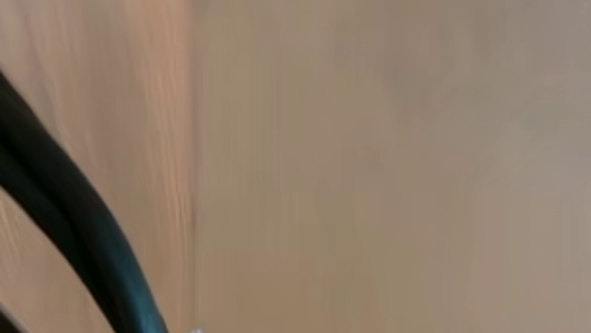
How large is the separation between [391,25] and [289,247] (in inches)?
11.64

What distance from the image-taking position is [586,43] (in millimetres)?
389

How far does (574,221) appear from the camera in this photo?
46.6 cm

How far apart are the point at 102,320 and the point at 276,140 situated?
26.4 centimetres

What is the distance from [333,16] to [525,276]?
251 millimetres

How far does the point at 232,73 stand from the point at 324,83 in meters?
0.091

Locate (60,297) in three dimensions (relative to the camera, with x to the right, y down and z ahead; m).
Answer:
(-0.212, 0.119, 0.533)

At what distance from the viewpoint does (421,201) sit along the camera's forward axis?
53.0 centimetres

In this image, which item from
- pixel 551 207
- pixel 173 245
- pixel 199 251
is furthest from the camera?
pixel 199 251

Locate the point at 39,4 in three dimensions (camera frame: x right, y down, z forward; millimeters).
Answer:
(-159, -101, 366)

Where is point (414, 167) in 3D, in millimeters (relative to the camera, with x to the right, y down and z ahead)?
(89, 1, 512)

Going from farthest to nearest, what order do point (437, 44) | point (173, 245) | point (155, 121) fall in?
point (173, 245)
point (155, 121)
point (437, 44)

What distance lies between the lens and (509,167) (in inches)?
18.38

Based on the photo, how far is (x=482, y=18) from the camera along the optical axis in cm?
40.9

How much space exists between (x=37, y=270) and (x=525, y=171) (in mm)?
376

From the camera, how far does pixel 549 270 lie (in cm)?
50.6

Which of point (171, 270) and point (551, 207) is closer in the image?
point (551, 207)

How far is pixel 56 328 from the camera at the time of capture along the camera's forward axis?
55.3 cm

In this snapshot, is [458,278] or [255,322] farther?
[255,322]

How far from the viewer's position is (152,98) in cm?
52.4

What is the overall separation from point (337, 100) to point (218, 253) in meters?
0.312

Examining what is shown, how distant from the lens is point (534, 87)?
421mm

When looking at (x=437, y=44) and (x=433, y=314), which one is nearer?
(x=437, y=44)
